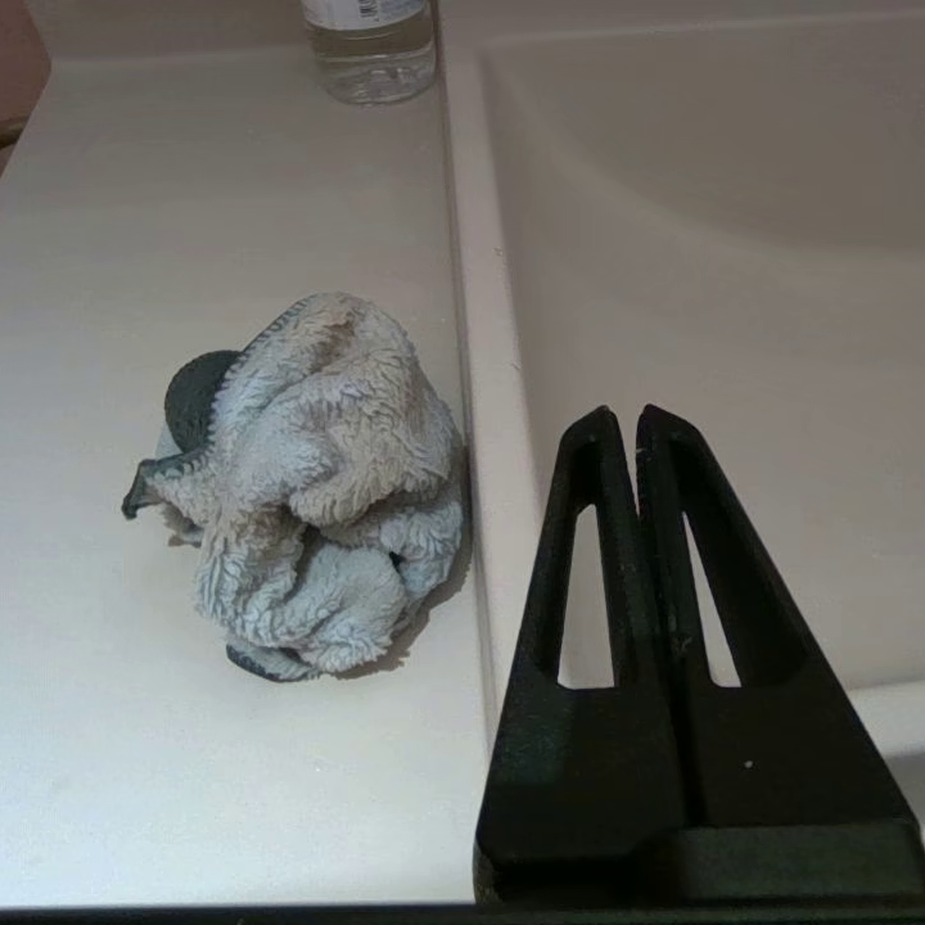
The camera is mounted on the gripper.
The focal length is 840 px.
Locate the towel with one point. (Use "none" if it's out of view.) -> column 311, row 482
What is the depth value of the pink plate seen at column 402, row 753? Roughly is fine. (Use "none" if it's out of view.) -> none
